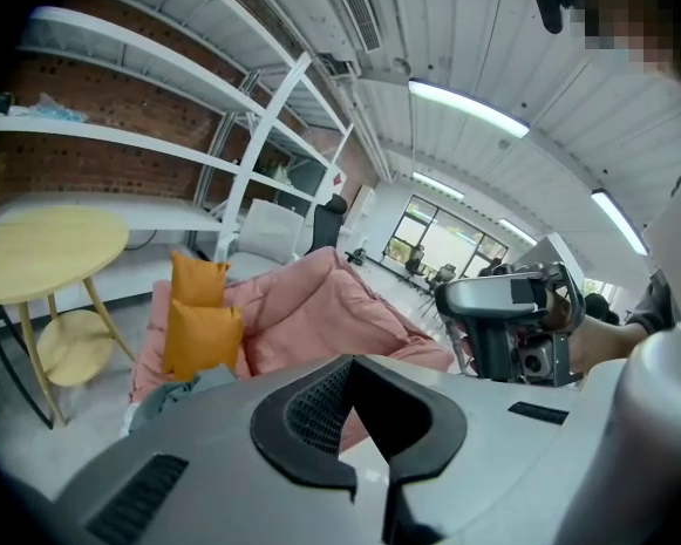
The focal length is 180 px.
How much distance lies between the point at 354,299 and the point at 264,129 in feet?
4.417

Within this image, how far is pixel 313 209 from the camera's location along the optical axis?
6.918ft

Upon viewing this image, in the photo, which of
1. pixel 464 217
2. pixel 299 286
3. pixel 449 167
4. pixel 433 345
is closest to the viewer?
pixel 433 345

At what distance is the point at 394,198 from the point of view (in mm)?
5306

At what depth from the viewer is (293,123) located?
1811 mm

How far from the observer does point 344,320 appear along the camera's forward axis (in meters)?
0.555

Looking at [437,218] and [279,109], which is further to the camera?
[437,218]

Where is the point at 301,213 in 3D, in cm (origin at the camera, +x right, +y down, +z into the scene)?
(-48.9, -73.8, 214.4)

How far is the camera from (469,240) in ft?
15.559

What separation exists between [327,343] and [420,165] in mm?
4413

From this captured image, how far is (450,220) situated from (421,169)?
2.133 meters

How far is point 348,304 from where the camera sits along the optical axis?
576 millimetres

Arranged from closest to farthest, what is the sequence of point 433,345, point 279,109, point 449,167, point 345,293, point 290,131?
point 433,345
point 345,293
point 279,109
point 290,131
point 449,167

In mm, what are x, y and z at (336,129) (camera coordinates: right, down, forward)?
(-53, -1708, 1770)

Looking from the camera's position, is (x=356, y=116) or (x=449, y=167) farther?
(x=449, y=167)

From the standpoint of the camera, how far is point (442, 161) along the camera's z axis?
10.021ft

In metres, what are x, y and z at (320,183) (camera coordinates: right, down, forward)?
(-0.244, -1.070, 1.985)

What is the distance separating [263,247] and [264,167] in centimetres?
78.8

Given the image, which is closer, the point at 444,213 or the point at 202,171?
the point at 202,171

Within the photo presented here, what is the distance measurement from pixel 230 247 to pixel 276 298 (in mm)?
1042

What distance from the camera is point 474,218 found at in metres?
4.530

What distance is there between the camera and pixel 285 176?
1.644 meters

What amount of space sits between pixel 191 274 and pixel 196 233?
1.560 m
